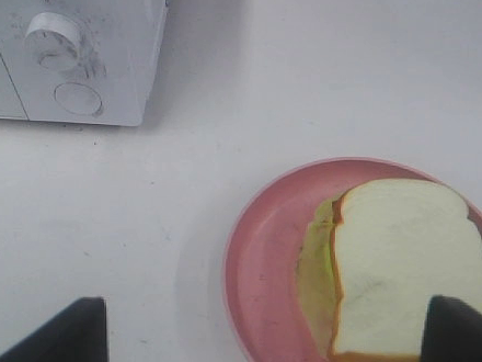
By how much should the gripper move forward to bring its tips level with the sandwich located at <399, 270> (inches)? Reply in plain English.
Moving straight along its axis, the tool tip reaches the level of the sandwich located at <399, 270> after 8.6 inches.

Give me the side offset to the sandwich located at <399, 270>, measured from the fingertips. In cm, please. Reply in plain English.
The lateral offset of the sandwich located at <399, 270> from the gripper fingertips is 9.2 centimeters right.

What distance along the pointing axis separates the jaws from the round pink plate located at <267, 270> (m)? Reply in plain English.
The round pink plate located at <267, 270> lies ahead of the gripper tips, along the gripper axis, by 0.260 meters.

